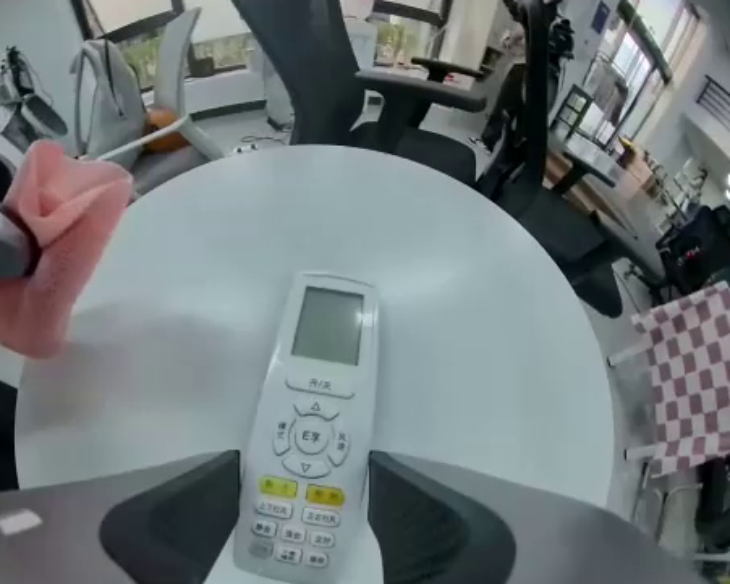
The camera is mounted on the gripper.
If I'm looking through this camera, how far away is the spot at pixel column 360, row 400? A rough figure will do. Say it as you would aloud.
One hundred fourteen millimetres.
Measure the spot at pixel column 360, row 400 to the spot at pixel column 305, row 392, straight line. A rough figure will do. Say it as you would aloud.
Twenty-eight millimetres.
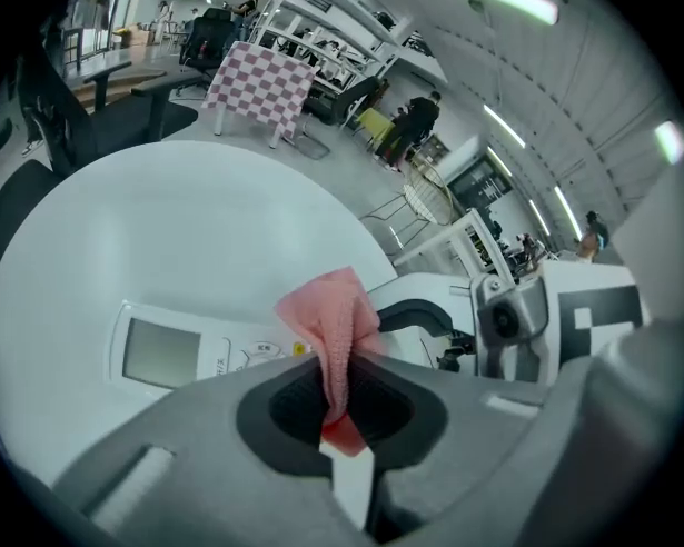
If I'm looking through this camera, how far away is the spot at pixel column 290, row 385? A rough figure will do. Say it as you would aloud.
Sixty-seven millimetres.
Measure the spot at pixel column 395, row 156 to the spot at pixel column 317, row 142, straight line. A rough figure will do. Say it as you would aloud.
One thousand six hundred fifteen millimetres.
